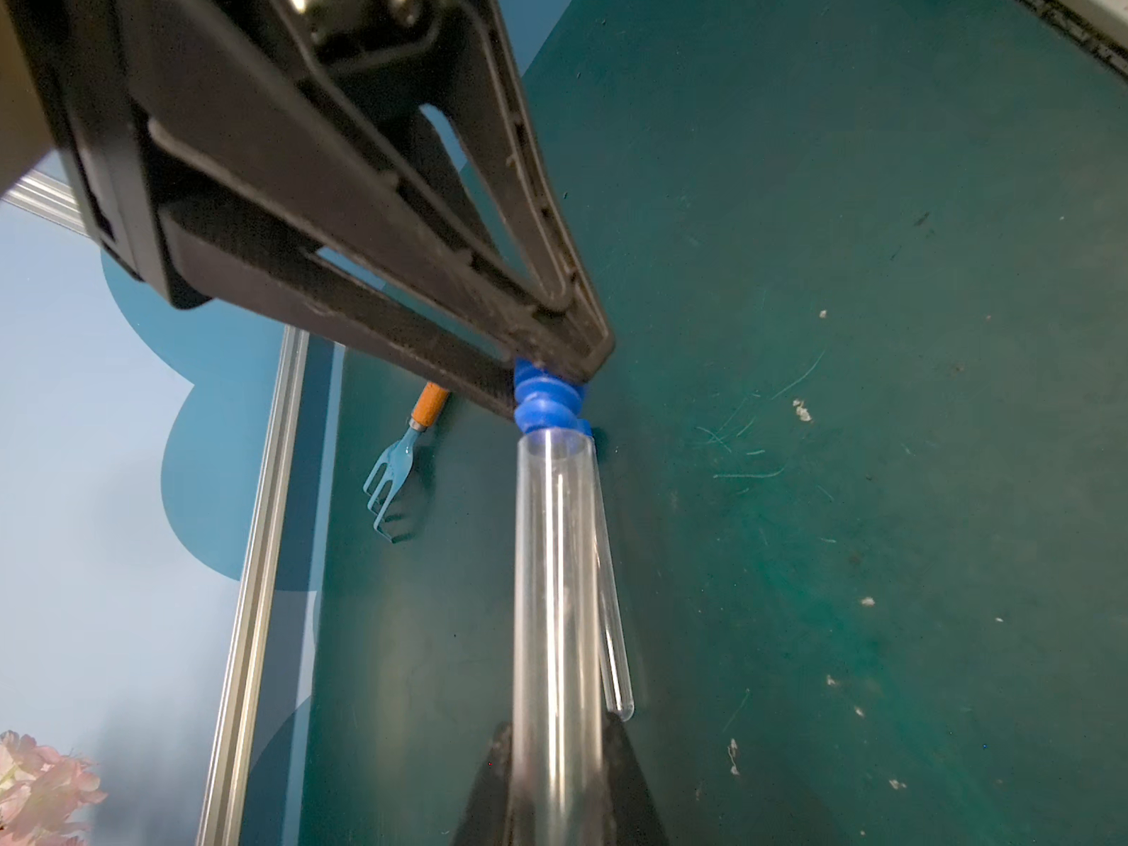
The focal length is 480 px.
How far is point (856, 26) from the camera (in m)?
0.234
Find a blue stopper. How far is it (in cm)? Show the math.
Position in the image: (548, 398)
Endpoints: (515, 396), (583, 396)
Span in the image = 583 - 515 = 68 px
Actual span ≈ 1.3 cm
Distance from the camera = focal length × actual span / span in the image = 480 × 1.3 / 68 = 9.2 cm
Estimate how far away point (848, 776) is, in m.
0.165
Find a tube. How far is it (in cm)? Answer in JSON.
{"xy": [557, 788], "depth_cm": 6.9}
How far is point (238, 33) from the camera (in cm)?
6.0
